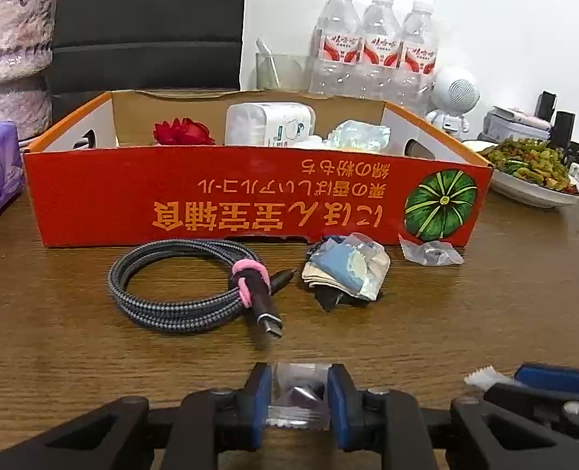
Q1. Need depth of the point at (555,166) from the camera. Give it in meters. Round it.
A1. 0.42m

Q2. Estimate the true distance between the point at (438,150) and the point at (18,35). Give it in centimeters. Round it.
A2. 54cm

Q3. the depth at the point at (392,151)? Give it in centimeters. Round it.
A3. 45cm

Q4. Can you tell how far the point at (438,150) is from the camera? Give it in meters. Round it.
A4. 0.35m

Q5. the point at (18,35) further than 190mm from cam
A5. Yes

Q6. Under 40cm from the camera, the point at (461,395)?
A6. Yes

